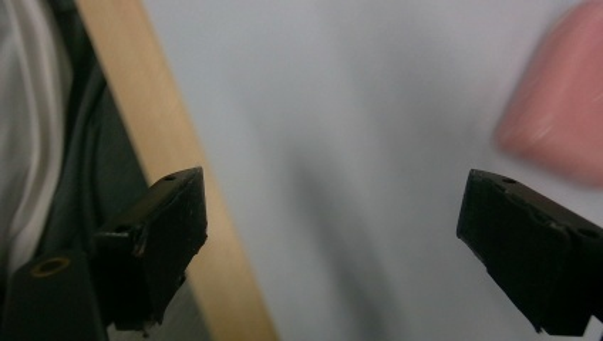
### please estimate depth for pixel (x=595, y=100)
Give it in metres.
0.130 m

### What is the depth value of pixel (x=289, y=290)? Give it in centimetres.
17.0 cm

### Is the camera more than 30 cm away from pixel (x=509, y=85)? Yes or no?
no

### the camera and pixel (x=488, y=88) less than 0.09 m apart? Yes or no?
no

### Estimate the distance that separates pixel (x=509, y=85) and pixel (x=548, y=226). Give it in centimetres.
12.6 cm

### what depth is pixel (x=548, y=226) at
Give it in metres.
0.066 m

